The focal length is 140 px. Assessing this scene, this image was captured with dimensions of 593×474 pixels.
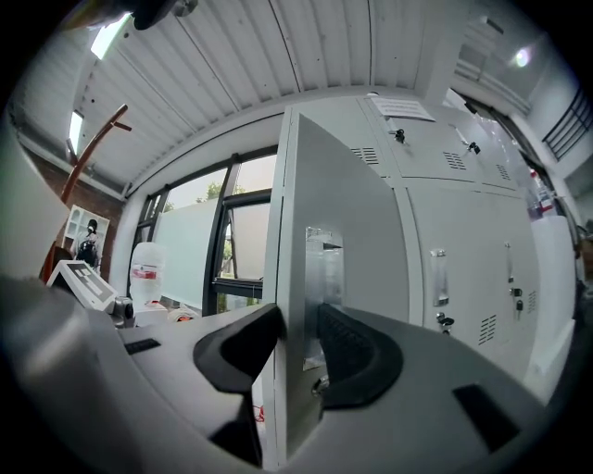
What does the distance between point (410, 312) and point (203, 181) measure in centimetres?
233.5

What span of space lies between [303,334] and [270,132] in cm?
173.9

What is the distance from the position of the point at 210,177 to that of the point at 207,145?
1.413 ft

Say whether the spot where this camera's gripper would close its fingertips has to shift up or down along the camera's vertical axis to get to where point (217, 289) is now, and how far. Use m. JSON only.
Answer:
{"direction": "down", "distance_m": 0.429}

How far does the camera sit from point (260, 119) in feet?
3.930

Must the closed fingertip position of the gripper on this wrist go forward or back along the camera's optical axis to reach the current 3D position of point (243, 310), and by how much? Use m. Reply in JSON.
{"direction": "back", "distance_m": 0.024}

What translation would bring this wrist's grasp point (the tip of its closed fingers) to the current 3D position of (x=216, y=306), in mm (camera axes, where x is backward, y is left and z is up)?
(-1009, 762, -621)

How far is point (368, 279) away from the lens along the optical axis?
0.133m

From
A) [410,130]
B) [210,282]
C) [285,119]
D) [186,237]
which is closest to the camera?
[410,130]

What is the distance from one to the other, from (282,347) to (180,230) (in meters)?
2.129

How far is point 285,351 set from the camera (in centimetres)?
8.8

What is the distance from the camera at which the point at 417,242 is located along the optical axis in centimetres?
22.8

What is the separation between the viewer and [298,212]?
112 millimetres

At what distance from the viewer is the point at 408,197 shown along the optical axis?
0.256m

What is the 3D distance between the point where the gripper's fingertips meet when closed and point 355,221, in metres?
0.096

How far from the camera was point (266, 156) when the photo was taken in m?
1.498

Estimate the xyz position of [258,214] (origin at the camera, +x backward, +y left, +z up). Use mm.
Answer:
(-1328, 387, 202)

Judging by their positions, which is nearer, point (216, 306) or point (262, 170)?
point (216, 306)

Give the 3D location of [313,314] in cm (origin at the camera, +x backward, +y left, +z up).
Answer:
(-9.9, -1.2, -6.1)

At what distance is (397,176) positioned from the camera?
0.902 ft

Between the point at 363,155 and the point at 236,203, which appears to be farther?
the point at 236,203

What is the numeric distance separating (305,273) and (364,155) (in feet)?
1.168

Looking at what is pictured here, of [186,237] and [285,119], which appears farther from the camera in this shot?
[186,237]

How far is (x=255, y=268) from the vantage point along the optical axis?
1.236 metres

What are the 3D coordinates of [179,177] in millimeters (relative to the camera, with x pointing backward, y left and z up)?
(-1813, 1984, 962)

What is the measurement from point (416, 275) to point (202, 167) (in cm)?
243.2

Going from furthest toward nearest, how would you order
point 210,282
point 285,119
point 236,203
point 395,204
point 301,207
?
1. point 236,203
2. point 210,282
3. point 285,119
4. point 395,204
5. point 301,207
